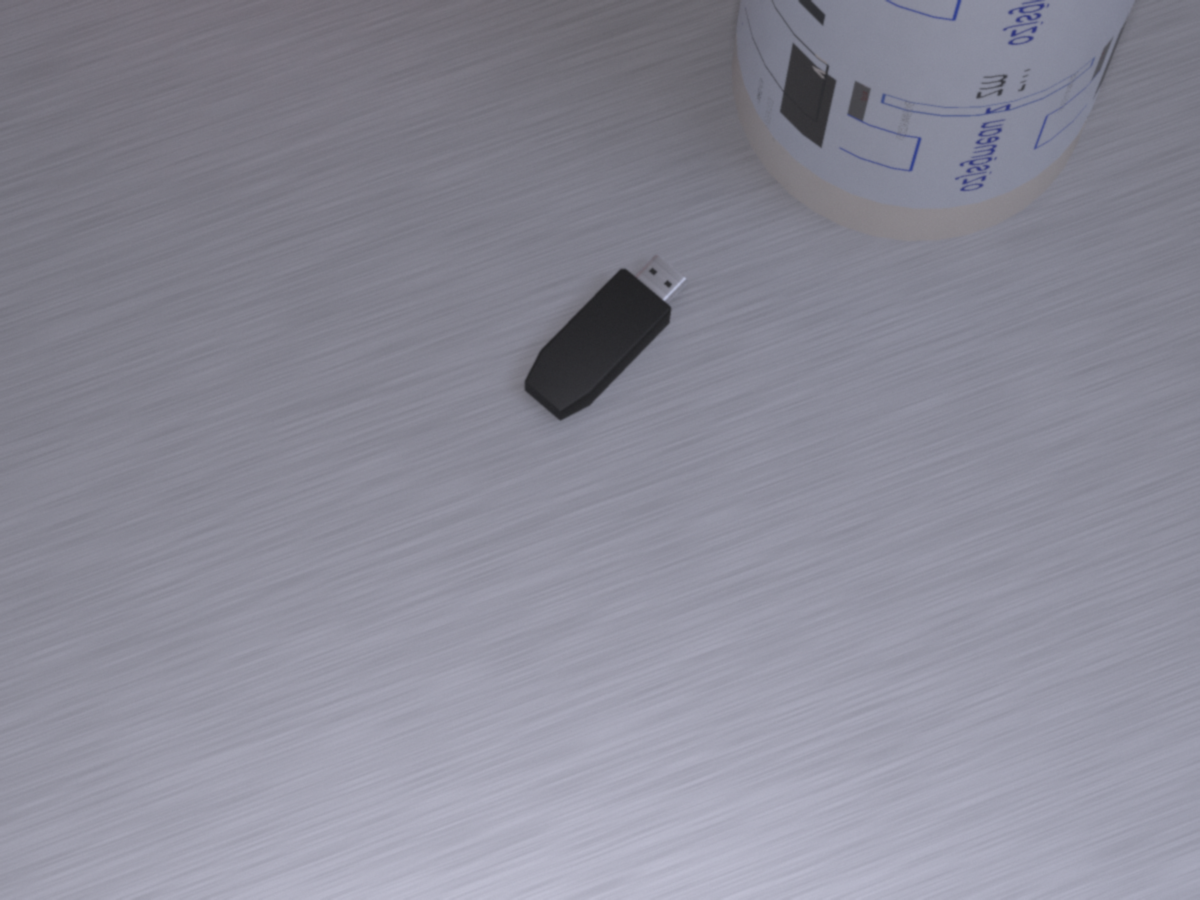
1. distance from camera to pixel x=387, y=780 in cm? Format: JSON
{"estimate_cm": 56.0}
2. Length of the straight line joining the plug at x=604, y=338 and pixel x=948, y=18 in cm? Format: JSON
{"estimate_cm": 10.0}
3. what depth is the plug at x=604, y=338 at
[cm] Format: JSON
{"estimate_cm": 58.2}
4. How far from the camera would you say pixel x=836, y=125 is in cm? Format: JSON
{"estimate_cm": 56.4}
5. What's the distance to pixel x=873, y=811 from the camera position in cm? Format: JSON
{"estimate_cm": 56.1}
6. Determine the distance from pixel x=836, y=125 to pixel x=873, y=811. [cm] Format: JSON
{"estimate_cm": 12.1}
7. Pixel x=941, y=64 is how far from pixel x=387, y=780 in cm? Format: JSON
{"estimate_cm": 15.7}
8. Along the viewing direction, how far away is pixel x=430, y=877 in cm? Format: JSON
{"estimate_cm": 55.5}
